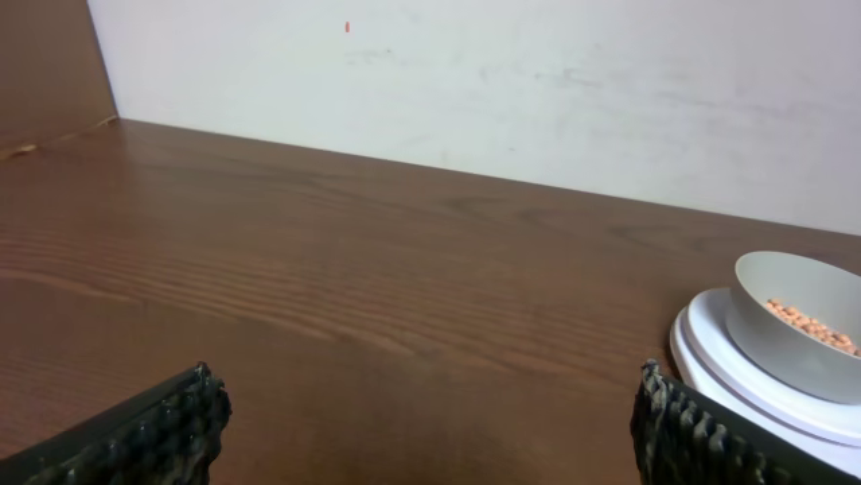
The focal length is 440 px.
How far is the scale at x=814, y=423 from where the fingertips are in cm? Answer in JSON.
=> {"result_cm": 30.4}
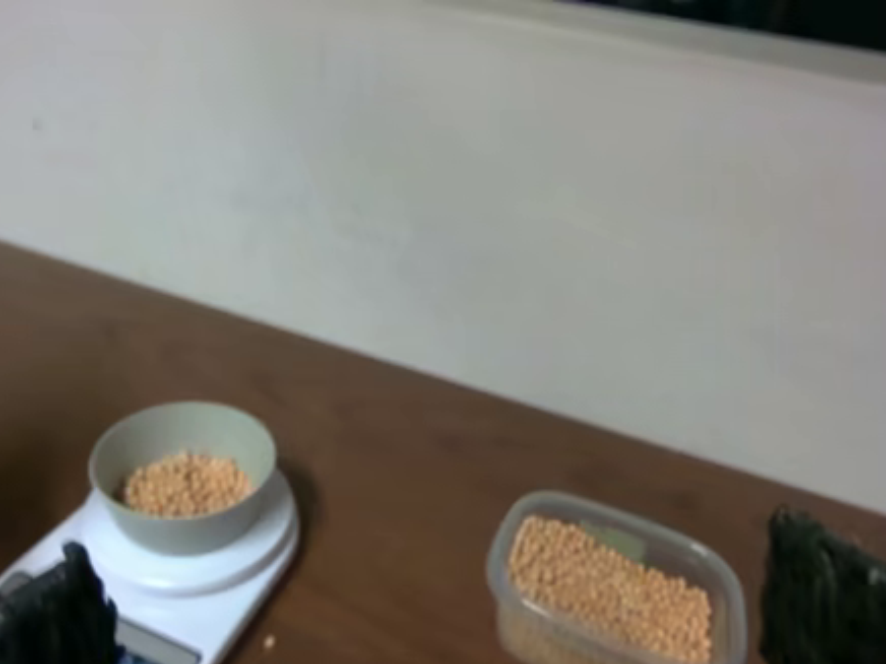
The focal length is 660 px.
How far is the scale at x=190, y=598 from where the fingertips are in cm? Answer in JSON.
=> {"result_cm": 37.1}
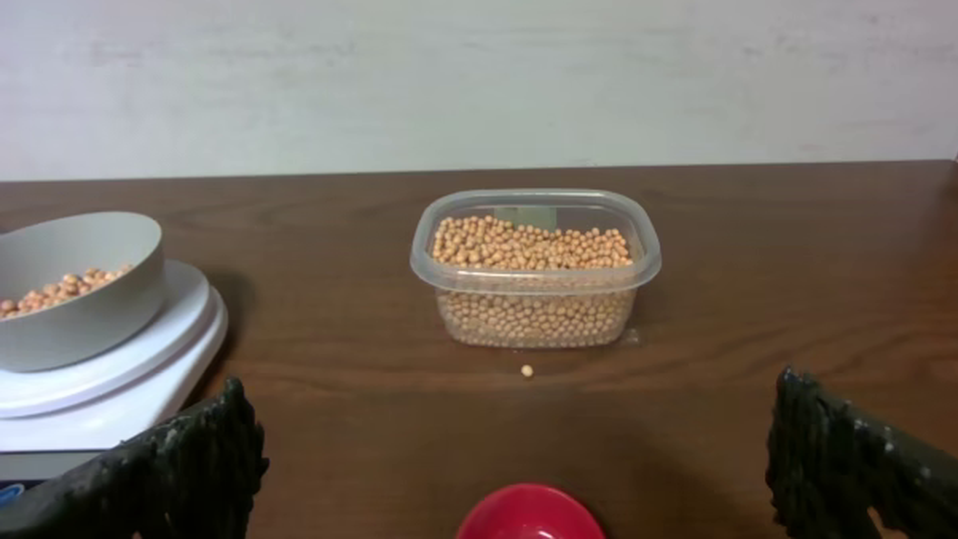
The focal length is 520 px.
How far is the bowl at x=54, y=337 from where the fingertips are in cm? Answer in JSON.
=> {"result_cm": 29.2}
